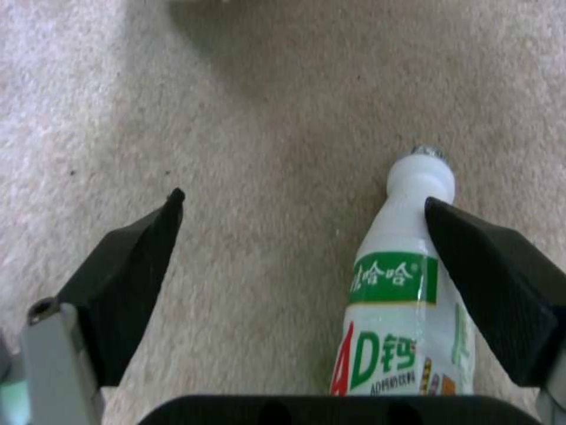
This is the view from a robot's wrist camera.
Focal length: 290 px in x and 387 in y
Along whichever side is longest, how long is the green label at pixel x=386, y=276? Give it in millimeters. That's around 31 mm.
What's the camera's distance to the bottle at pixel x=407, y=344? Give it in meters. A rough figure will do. 0.10 m from the camera.
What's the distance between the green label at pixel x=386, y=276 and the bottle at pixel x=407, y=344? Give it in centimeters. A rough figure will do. Around 2 cm.
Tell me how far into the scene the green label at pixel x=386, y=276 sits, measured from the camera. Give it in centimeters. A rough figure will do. Close to 11 cm.
